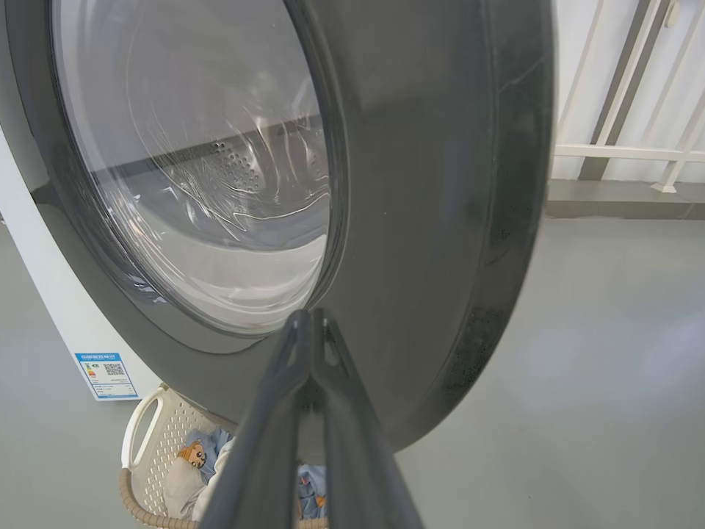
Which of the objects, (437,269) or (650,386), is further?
(650,386)

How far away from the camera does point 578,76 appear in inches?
49.81

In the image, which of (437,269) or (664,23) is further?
(664,23)

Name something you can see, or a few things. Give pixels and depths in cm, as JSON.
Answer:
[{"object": "door", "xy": [424, 183], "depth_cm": 12.2}]

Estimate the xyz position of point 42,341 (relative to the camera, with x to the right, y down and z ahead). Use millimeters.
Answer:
(-629, 158, 674)

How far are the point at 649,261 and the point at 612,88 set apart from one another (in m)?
0.641

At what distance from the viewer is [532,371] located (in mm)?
721

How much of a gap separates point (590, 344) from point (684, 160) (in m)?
1.139

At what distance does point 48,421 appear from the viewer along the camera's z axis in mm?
535

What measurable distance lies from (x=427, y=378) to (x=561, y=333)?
0.804m

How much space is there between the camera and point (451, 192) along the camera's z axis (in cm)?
11.5

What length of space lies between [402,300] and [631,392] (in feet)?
2.522

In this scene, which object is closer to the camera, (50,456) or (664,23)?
(50,456)

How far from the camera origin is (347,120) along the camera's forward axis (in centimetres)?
13.2

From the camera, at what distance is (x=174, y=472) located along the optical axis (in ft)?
1.483

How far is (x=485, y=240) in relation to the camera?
115mm

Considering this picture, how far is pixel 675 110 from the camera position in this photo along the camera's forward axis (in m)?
1.353

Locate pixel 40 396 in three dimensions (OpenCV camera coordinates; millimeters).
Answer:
(-539, 230, 572)
